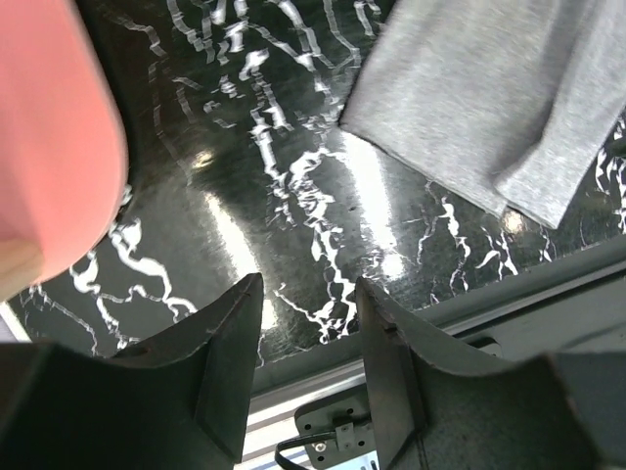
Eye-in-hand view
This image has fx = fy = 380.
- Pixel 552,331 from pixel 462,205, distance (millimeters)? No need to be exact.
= 165
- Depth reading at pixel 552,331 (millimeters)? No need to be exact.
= 361
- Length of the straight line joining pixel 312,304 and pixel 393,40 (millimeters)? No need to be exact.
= 207
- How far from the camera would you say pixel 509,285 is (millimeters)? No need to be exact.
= 343
